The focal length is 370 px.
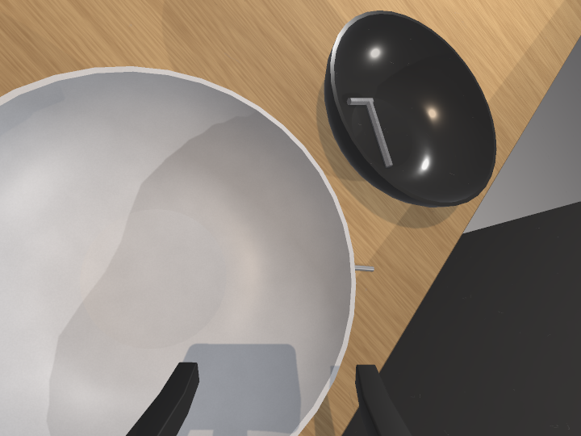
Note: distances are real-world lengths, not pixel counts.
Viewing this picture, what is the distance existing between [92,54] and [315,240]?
0.598 feet

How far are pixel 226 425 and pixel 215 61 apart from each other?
0.24 metres

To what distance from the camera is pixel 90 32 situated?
0.782 ft

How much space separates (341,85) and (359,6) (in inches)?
4.46

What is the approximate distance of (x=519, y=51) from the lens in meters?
0.48

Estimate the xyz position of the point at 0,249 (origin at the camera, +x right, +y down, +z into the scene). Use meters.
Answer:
(-0.135, 0.014, 0.173)

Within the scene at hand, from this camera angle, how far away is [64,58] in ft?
0.74

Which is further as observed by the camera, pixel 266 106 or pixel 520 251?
pixel 520 251

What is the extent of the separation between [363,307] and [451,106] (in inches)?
7.99

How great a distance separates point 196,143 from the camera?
225 millimetres

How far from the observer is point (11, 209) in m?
0.18

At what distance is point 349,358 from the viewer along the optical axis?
0.842 feet

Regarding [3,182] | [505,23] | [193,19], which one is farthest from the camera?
[505,23]

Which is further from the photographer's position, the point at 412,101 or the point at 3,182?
the point at 412,101

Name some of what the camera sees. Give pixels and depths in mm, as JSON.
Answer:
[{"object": "bowl", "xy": [163, 258], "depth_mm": 217}, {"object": "hex key", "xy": [375, 126], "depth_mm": 315}]

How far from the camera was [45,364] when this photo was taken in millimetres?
174

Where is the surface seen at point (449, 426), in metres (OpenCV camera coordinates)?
(0.269, 0.353, 0.632)

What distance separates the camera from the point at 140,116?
0.20 meters
